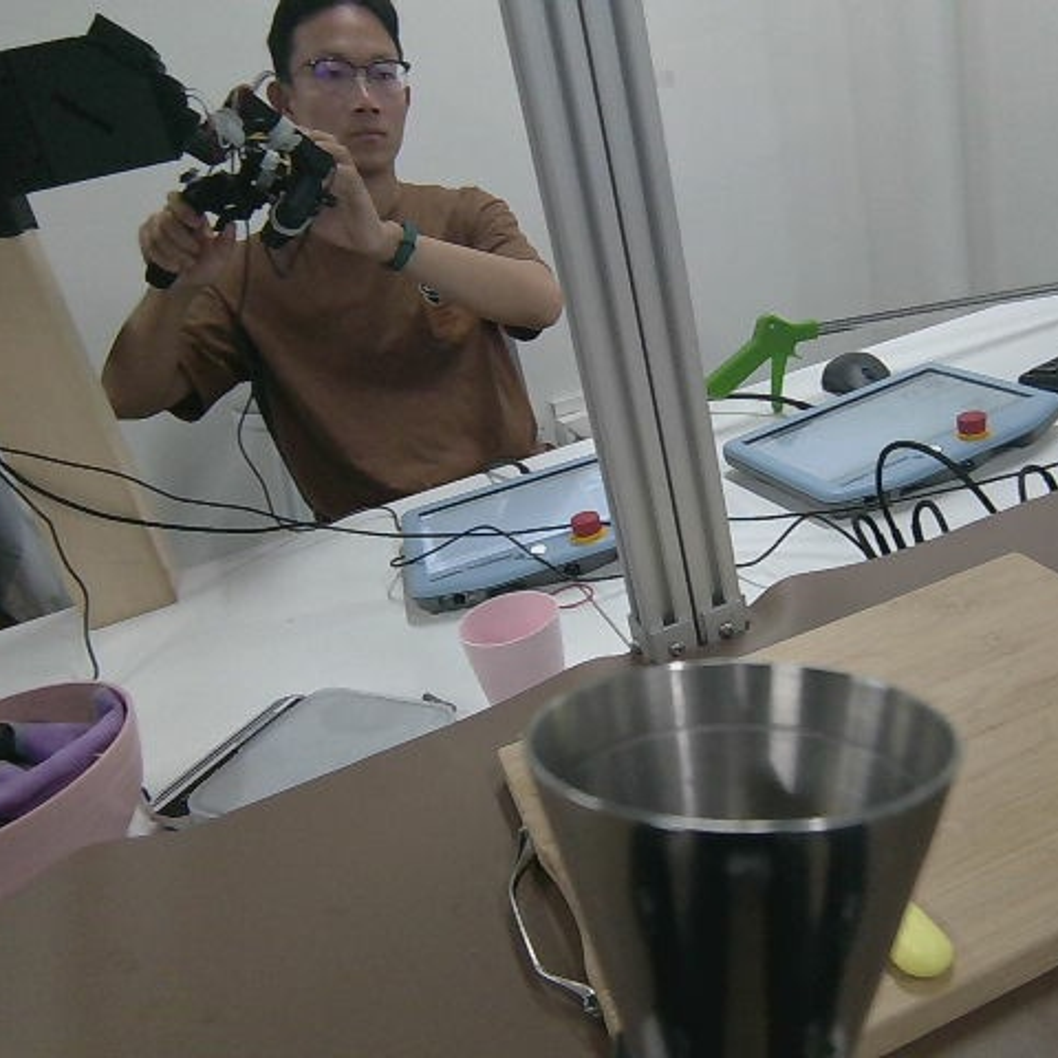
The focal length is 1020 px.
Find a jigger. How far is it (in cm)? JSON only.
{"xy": [702, 783], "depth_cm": 16.9}
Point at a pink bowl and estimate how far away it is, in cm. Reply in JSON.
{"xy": [93, 810], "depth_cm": 64.8}
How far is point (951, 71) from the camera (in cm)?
242.1
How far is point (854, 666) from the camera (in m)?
0.542
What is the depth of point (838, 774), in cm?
16.7
